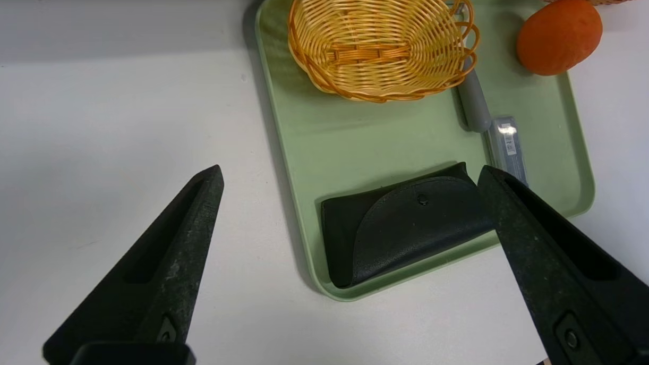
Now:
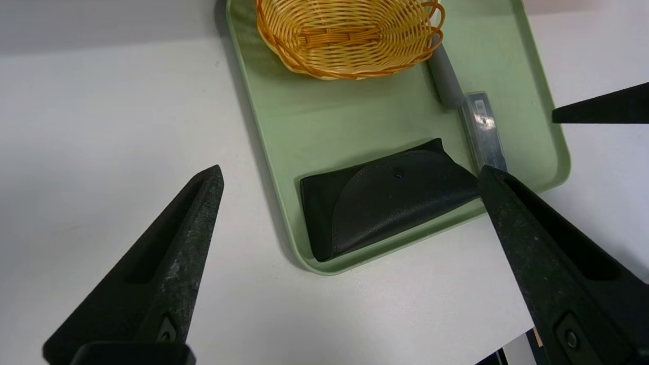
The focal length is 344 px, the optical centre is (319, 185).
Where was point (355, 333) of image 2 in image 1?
[368, 360]
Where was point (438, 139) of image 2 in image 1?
[463, 164]
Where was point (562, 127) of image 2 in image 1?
[587, 152]
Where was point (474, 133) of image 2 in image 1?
[498, 155]
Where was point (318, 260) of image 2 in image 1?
[337, 285]
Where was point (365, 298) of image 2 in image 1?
[380, 324]
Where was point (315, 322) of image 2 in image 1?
[328, 348]
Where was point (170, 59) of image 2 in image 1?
[195, 71]
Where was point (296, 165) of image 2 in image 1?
[317, 186]
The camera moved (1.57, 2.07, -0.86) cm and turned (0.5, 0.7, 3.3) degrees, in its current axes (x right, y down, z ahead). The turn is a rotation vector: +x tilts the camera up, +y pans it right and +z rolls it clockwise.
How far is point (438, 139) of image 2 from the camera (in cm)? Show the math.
In image 1: (463, 164)
Lens distortion: small
Corrected for the turn = (463, 164) rotated by (-0.5, -0.7, -3.3) degrees = (457, 159)
Disparity in y = 159 − 139 = 20 px
Pixels from centre = 159 − 185 = -26 px
Depth = (focal length × move down − pixels from centre × move ahead) / disparity = (344 × 2.07 − (-26) × (-0.86)) / 20 = (712.08 − 22.36) / 20 = 689.72 / 20 = 34.5 cm
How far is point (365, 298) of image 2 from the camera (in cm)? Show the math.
In image 1: (380, 324)
Lens distortion: small
Corrected for the turn = (380, 324) rotated by (-0.5, -0.7, -3.3) degrees = (384, 324)
Disparity in y = 324 − 298 = 26 px
Pixels from centre = 324 − 185 = 139 px
Depth = (focal length × move down − pixels from centre × move ahead) / disparity = (344 × 2.07 − 139 × (-0.86)) / 26 = (712.08 − (-119.54)) / 26 = 831.62 / 26 = 32.0 cm
